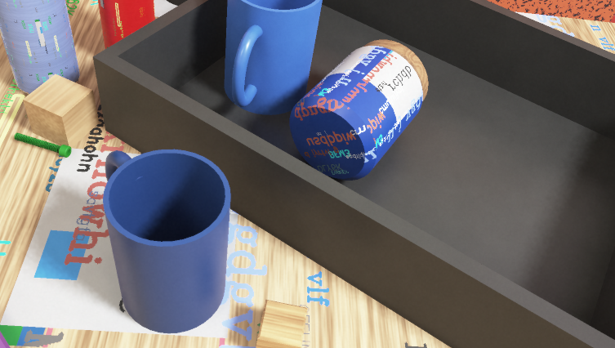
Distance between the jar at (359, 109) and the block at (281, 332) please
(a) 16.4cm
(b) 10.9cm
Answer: (a) 16.4cm
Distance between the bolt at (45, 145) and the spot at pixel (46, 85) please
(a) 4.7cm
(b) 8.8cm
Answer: (a) 4.7cm
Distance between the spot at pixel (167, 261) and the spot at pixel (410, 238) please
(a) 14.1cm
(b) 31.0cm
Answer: (a) 14.1cm
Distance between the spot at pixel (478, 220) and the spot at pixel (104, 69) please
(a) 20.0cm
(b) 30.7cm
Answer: (b) 30.7cm
